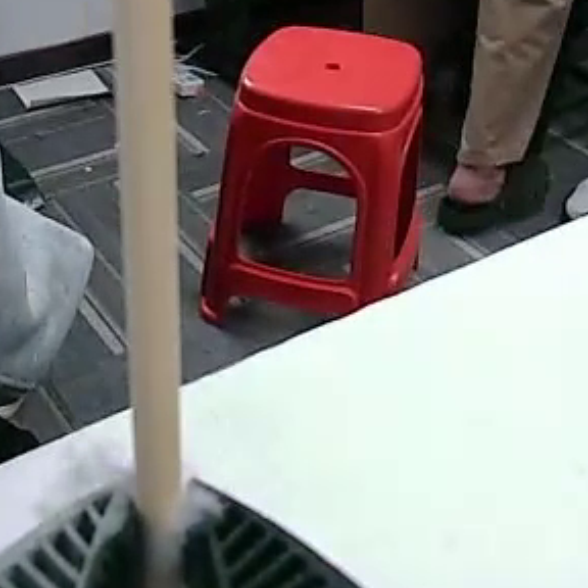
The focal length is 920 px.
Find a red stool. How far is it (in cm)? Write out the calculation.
Position in the image: (335, 92)
Endpoints: (306, 307), (331, 31)
Apparent size = √((331 - 306)² + (307 - 31)²) = 277 px
Physical size ≈ 42.9 cm
Depth = focal length · physical size / apparent size = 920 · 42.9 / 277 = 142.5 cm
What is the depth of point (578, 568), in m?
0.406
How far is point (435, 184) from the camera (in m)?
1.851
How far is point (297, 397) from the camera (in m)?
0.476
